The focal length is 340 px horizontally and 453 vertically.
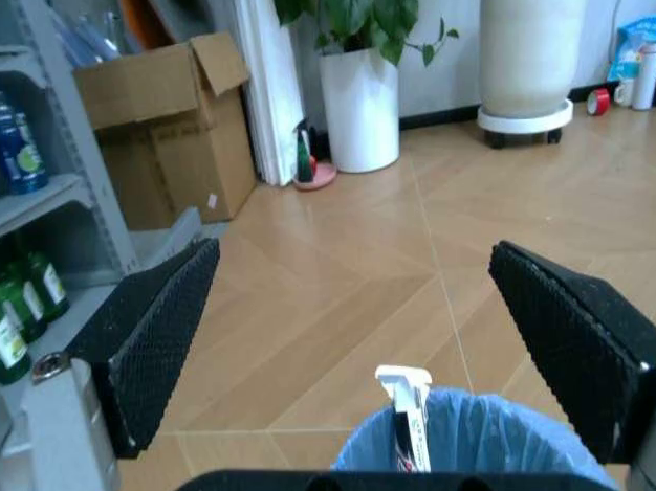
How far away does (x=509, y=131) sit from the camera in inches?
58.91

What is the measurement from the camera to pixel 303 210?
142.6 cm

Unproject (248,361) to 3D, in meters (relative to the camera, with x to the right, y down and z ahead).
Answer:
(-0.195, 0.215, 0.835)

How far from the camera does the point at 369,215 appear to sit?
4.251ft

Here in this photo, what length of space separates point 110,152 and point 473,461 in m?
1.57

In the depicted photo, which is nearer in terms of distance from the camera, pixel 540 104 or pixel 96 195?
pixel 96 195

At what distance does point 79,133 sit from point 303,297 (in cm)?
67.0

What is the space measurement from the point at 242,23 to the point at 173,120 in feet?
1.48

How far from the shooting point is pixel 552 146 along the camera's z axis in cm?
148.4

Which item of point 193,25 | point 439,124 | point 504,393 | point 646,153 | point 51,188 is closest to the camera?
point 504,393

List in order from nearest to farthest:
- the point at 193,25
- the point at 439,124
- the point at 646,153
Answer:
1. the point at 646,153
2. the point at 193,25
3. the point at 439,124

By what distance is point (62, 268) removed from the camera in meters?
1.03

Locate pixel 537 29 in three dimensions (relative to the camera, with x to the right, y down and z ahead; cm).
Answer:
(82.9, -64.2, 133.9)

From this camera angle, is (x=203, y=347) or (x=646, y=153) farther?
(x=646, y=153)

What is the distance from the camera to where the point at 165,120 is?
132.7 cm

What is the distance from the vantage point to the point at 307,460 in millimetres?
622

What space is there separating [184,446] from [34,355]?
44.3 cm

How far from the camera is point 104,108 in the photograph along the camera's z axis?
1.30 metres

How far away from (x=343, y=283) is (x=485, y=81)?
108.5 centimetres

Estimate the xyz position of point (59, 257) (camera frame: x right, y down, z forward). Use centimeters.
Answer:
(-81.6, 2.6, 101.8)

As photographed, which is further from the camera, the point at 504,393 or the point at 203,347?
the point at 203,347

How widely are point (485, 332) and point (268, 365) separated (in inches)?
20.05

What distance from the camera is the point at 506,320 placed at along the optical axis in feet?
2.58
